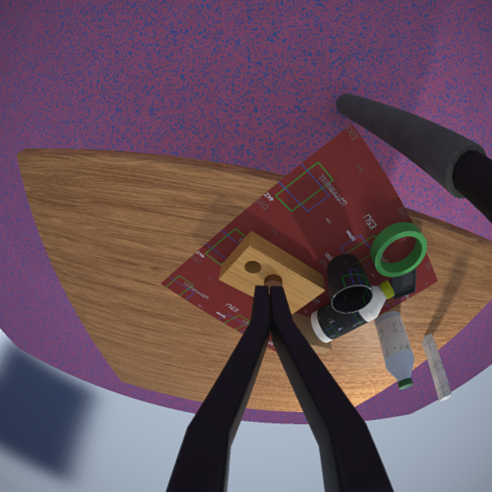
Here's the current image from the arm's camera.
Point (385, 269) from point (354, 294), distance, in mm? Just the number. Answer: 67
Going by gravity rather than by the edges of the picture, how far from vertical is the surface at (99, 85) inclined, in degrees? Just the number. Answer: 90
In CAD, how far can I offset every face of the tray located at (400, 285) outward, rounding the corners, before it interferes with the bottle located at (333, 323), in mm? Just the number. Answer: 11
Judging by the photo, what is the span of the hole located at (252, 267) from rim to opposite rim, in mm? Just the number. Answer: 26
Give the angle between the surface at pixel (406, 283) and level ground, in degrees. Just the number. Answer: 0
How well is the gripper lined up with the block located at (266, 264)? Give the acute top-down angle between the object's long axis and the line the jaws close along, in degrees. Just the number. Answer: 33
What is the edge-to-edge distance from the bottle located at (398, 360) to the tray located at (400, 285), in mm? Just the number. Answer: 57
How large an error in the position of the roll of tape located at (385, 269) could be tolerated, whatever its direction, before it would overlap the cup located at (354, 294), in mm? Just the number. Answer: 19
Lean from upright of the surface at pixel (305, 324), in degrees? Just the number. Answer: 0
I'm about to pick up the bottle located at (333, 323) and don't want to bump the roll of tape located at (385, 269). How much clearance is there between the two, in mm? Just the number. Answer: 9
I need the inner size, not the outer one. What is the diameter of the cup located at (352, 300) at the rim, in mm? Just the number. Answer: 63
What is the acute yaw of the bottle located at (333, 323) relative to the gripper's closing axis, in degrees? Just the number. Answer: 50
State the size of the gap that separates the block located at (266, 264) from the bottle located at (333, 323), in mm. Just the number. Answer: 44
